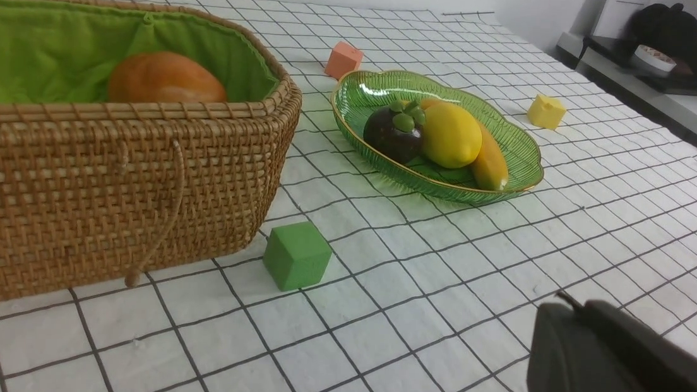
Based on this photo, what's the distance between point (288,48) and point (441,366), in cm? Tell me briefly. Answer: The 3D distance between point (288,48) and point (441,366) comes to 53.2 cm.
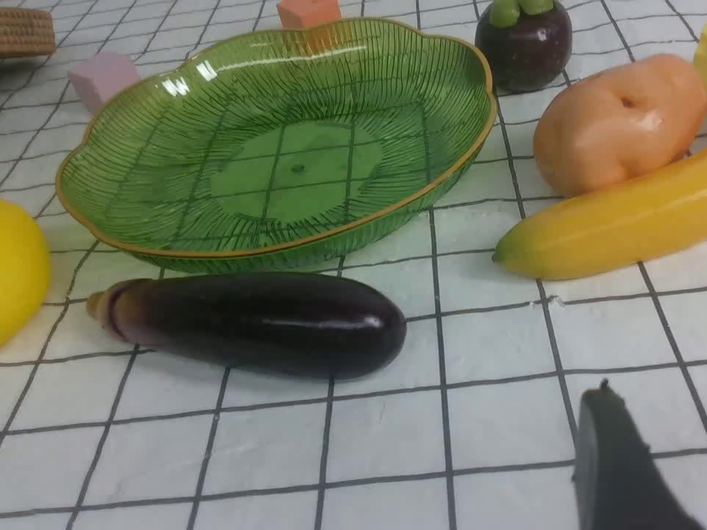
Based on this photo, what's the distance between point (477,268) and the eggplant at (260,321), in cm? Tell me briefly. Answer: The 3D distance between point (477,268) and the eggplant at (260,321) comes to 11.2 cm.
